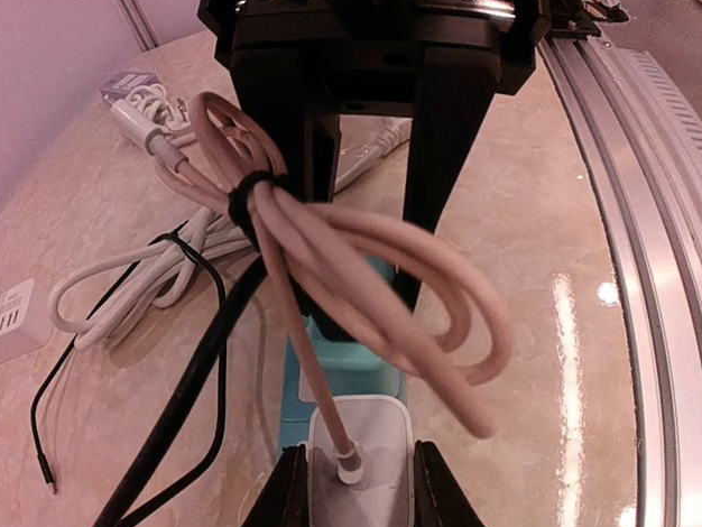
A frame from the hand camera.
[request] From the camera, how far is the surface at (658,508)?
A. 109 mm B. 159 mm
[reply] A
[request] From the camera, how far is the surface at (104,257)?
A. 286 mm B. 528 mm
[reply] A
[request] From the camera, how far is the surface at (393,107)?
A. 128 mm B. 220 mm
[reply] A
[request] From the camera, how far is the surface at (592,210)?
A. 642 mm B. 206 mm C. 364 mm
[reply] B
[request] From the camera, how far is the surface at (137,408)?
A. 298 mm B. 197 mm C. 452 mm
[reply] B
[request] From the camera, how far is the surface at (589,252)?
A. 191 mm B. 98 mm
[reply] A
